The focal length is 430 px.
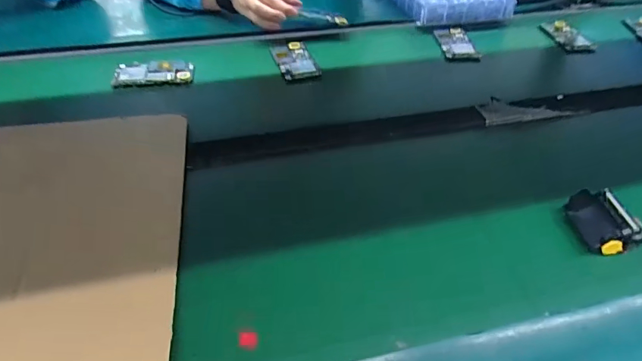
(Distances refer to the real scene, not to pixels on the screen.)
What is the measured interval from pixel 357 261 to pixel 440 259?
0.300 feet

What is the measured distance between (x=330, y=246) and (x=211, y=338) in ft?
0.526

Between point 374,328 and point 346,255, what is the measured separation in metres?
0.091

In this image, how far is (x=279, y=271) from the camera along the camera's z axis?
0.443 metres

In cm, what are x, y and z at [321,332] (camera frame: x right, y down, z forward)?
(0.1, 13.9, 39.2)

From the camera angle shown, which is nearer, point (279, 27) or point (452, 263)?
point (452, 263)

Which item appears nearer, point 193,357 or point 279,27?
point 193,357

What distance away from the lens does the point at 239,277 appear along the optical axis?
1.422 ft

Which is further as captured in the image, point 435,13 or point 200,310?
point 435,13

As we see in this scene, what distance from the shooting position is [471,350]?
37.4 cm

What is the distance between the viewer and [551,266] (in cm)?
45.2

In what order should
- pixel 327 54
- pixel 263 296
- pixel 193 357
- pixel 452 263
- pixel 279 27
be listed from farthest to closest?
pixel 327 54 > pixel 279 27 > pixel 452 263 > pixel 263 296 > pixel 193 357

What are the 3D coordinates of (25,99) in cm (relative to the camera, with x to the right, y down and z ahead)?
(-65.0, -17.7, 96.3)

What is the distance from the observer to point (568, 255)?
0.460 meters

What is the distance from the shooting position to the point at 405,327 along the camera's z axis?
404 mm

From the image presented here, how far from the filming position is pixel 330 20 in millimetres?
800

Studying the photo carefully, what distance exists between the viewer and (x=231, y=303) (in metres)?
0.411

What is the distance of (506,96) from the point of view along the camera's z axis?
1.092m

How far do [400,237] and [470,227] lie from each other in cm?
8.5

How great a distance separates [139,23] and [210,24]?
0.711 ft

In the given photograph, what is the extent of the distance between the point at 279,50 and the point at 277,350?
21.39 inches

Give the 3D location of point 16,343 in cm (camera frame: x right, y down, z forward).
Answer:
(-34.8, 18.7, 49.6)

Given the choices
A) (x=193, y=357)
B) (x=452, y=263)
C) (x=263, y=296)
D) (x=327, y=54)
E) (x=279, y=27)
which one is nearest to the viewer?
(x=193, y=357)
